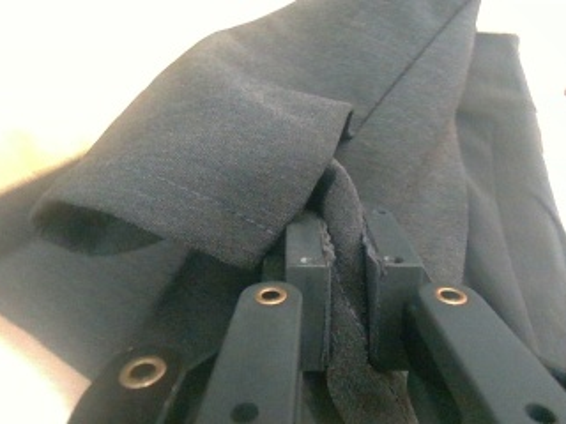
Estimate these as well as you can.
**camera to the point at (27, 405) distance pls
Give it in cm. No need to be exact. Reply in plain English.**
The point at (27, 405) is at a depth of 19 centimeters.

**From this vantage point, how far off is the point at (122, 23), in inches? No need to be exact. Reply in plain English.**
Relative to the camera, the point at (122, 23) sits at a depth of 15 inches.

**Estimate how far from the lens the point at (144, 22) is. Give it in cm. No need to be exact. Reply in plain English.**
The camera sees the point at (144, 22) at a depth of 39 centimeters.

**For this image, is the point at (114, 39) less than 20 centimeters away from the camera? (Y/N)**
N

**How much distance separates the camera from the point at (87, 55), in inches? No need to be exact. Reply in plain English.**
In camera coordinates, the point at (87, 55) has a depth of 14 inches.

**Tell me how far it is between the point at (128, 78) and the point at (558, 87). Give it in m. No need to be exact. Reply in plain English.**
The real-world distance between the point at (128, 78) and the point at (558, 87) is approximately 0.40 meters.

